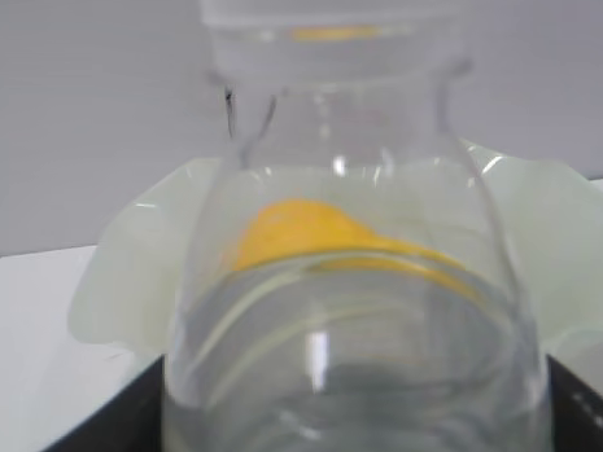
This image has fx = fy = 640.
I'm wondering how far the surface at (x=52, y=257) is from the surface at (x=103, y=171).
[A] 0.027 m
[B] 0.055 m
[B]
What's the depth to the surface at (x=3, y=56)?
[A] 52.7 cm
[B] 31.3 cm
[B]
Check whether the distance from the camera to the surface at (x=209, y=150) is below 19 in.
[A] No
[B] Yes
[B]
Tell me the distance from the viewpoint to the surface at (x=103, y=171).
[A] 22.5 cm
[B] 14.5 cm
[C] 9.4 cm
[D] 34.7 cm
[D]
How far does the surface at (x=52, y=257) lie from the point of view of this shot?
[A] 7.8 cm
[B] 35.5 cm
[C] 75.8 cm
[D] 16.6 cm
[B]
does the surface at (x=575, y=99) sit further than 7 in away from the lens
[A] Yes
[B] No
[A]
